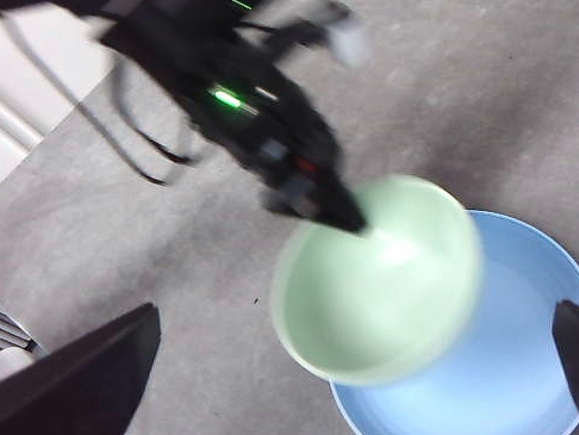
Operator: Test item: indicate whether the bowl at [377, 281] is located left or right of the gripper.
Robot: Right
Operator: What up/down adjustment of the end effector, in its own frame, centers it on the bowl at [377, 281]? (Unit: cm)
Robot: 12.1 centimetres down
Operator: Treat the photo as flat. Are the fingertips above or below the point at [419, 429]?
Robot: Above
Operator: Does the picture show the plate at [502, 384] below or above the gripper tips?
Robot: Below
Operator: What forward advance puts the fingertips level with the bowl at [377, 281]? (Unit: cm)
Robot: 21.8 centimetres
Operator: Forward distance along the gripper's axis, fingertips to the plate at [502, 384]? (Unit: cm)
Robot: 19.7 centimetres
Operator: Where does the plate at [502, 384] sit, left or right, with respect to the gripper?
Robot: Right
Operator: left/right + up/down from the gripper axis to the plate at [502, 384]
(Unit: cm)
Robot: 10.1 centimetres to the right, then 19.0 centimetres down
